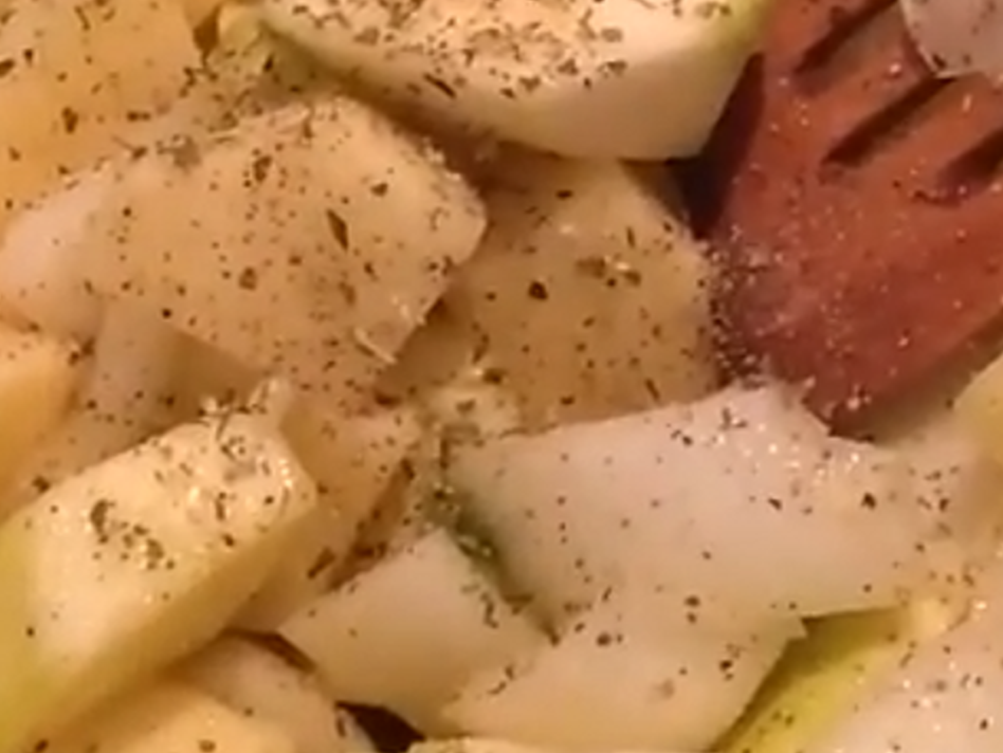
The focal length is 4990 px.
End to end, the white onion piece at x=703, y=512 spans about 43 millimetres.
